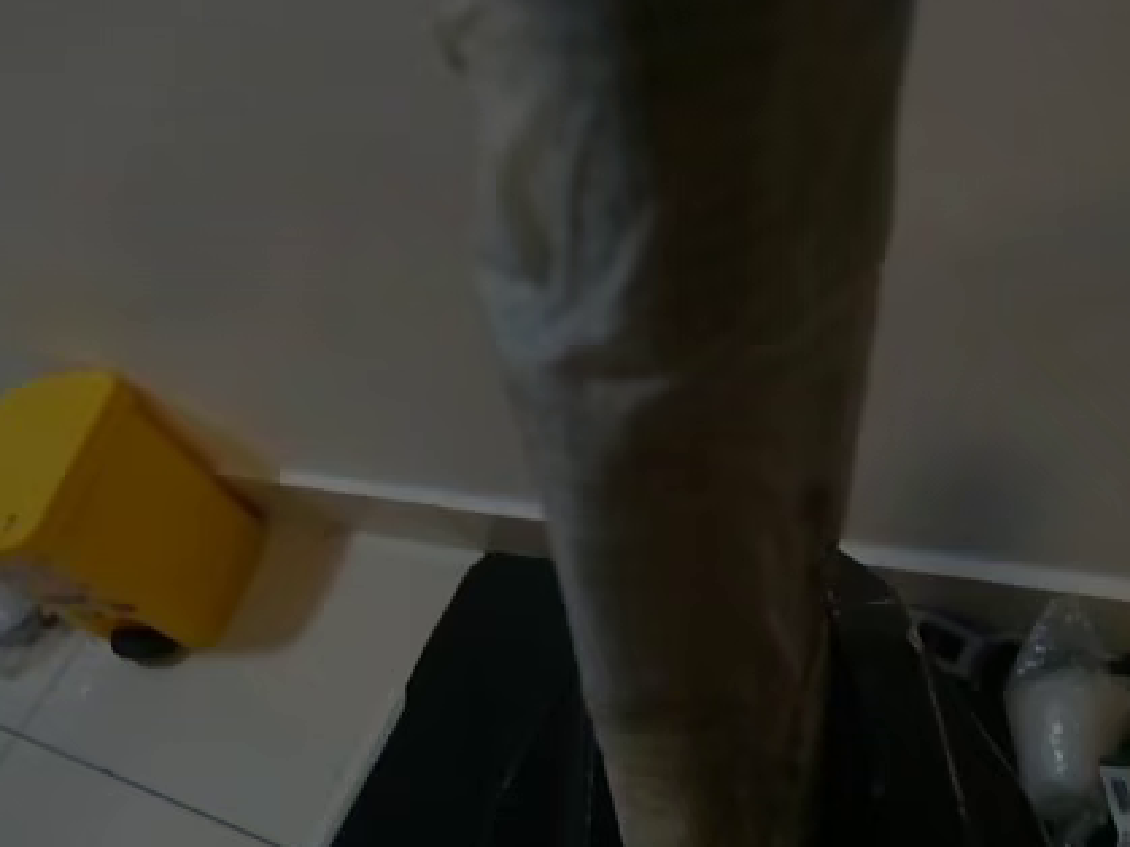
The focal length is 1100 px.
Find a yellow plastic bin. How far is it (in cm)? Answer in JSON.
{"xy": [71, 494], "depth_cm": 100.6}
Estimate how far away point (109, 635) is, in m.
1.125
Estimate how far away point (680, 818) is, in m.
0.061
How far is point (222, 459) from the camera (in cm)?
114.0
